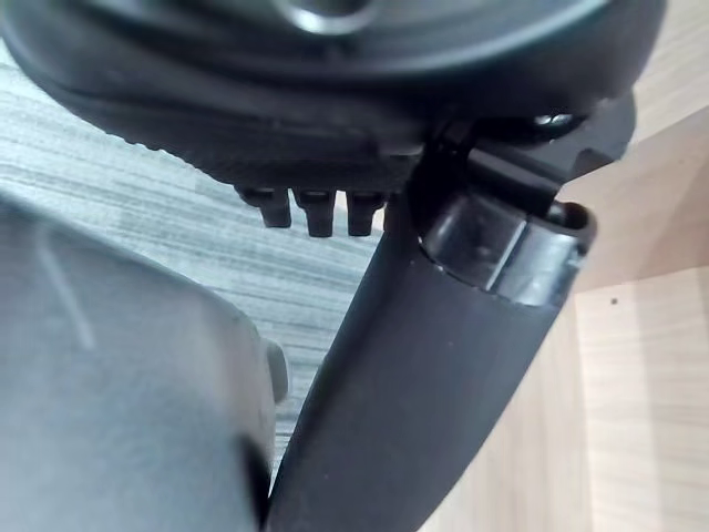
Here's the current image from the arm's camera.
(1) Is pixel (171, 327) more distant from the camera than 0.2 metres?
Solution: No.
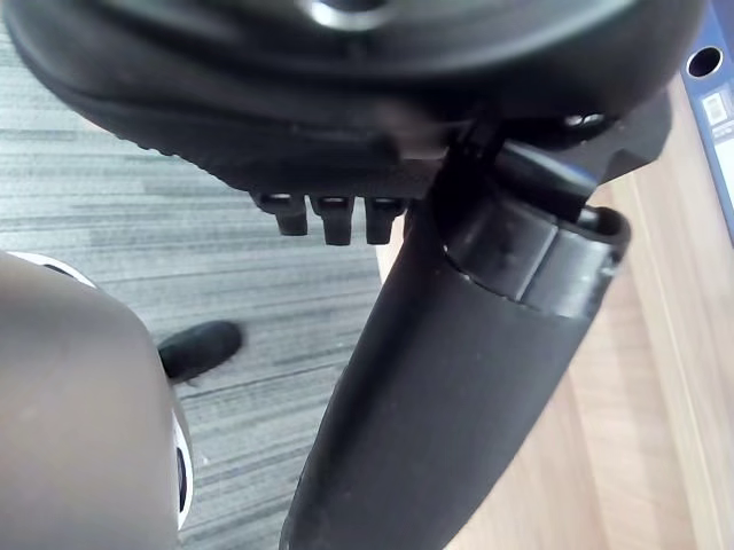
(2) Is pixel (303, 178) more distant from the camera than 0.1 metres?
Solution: No.
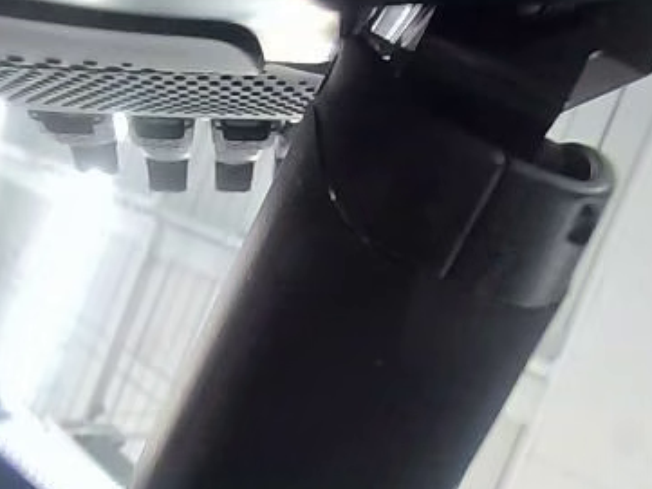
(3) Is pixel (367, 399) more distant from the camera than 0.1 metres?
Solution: No.
